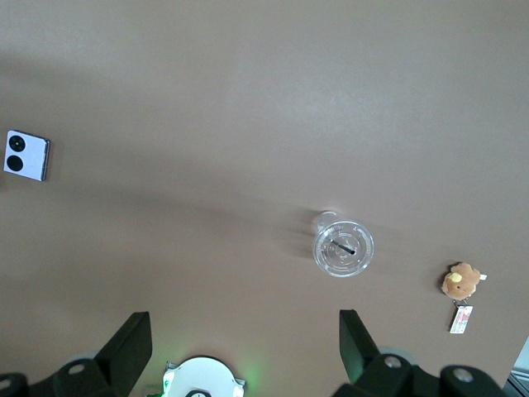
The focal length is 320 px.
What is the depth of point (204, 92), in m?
0.607
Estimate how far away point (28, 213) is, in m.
0.664
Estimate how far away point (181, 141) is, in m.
0.628
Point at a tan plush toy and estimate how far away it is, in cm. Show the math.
Location: (459, 283)
Endpoints: (451, 297), (471, 267)
Span in pixels = √((471 − 451)² + (297 − 267)²) = 36 px
Real span ≈ 7.3 cm
Distance = focal length × real span ÷ span in pixels = 320 × 7.3 ÷ 36 = 64.9 cm
